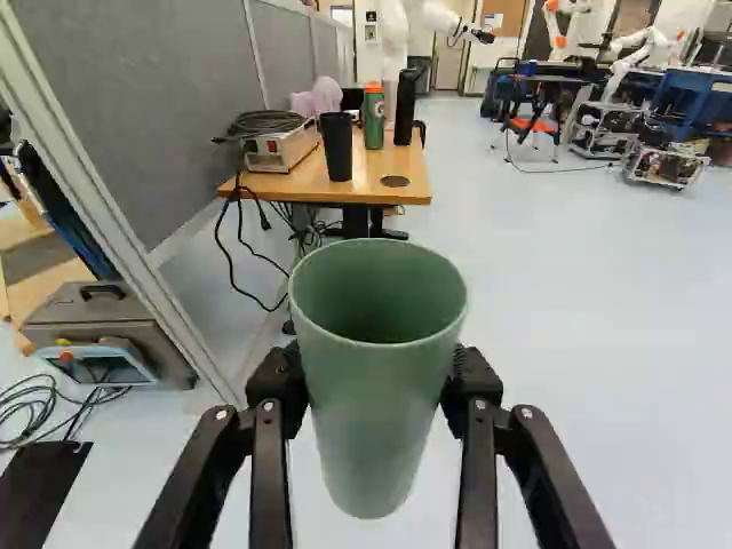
<question>Which is at less depth: the spot at pixel (575, 149) or the spot at pixel (130, 422)?</question>
<answer>spot at pixel (130, 422)</answer>
<question>Farther one, the spot at pixel (227, 423) or the spot at pixel (169, 463)?</question>
<answer>spot at pixel (169, 463)</answer>
<question>Estimate depth: the spot at pixel (118, 240). Report lengths in m.</question>
<answer>0.529</answer>
<question>does the spot at pixel (583, 167) exceed 1.6 meters in distance from the camera</question>
<answer>Yes</answer>
<question>Distance from camera to the spot at pixel (512, 138): does it exceed 3 meters?</question>
<answer>Yes</answer>
<question>what's the real distance the spot at pixel (575, 149) to the spot at pixel (512, 138)
Report lengths in m.</question>
<answer>0.856</answer>
<question>I need the actual distance from the spot at pixel (583, 167) to the spot at pixel (130, 422), not the on-screen one. Report lengths in m.</question>
<answer>4.292</answer>
